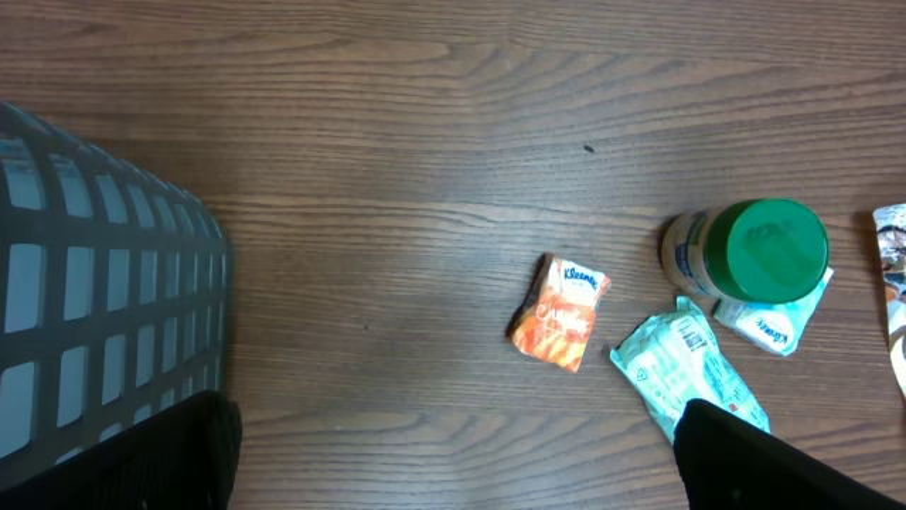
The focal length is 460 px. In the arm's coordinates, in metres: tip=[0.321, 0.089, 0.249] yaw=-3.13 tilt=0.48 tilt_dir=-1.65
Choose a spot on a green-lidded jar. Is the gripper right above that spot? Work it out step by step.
Green-lidded jar: at (743, 250)
Spot straight below the gripper: (436, 306)
Gap right in the picture ≈ 0.186 m
Gap up in the picture ≈ 0.043 m
Picture right, in the arm's axes = (cos(yaw), sin(yaw)) = (cos(-3.13), sin(-3.13)) = (-1.000, -0.012)
Picture up, in the arm's axes = (-sin(yaw), cos(yaw)) = (0.012, -1.000)
Move = gap right × picture right + gap up × picture up = 0.186 × (-1.000, -0.012) + 0.043 × (0.012, -1.000) = (-0.185, -0.045) m
New position = tip + move = (0.321, 0.089) + (-0.185, -0.045) = (0.136, 0.044) m
Distance to move = √((-0.185)² + (-0.045)²) = 0.190 m
Lined up (within 0.02 m)? 0.190 ≥ 0.02, so no
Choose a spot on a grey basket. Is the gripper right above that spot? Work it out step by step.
Grey basket: at (118, 252)
Spot straight below the gripper: (436, 306)
Gap right in the picture ≈ -0.136 m
Gap up in the picture ≈ 0.036 m
Picture right, in the arm's axes = (cos(yaw), sin(yaw)) = (cos(-3.13), sin(-3.13)) = (-1.000, -0.012)
Picture up, in the arm's axes = (-sin(yaw), cos(yaw)) = (0.012, -1.000)
Move = gap right × picture right + gap up × picture up = -0.136 × (-1.000, -0.012) + 0.036 × (0.012, -1.000) = (0.136, -0.034) m
New position = tip + move = (0.321, 0.089) + (0.136, -0.034) = (0.457, 0.055) m
Distance to move = √(0.136² + (-0.034)²) = 0.140 m
Lined up (within 0.02 m)? 0.140 ≥ 0.02, so no
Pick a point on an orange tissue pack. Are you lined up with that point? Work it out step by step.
Orange tissue pack: at (558, 312)
Spot straight below the gripper: (436, 306)
Gap right in the picture ≈ 0.087 m
Gap up in the picture ≈ -0.001 m
Picture right, in the arm's axes = (cos(yaw), sin(yaw)) = (cos(-3.13), sin(-3.13)) = (-1.000, -0.012)
Picture up, in the arm's axes = (-sin(yaw), cos(yaw)) = (0.012, -1.000)
Move = gap right × picture right + gap up × picture up = 0.087 × (-1.000, -0.012) + (-0.001) × (0.012, -1.000) = (-0.087, 0.000) m
New position = tip + move = (0.321, 0.089) + (-0.087, 0.000) = (0.234, 0.089) m
Distance to move = √((-0.087)² + 0.000²) = 0.087 m
Lined up (within 0.02 m)? 0.087 ≥ 0.02, so no
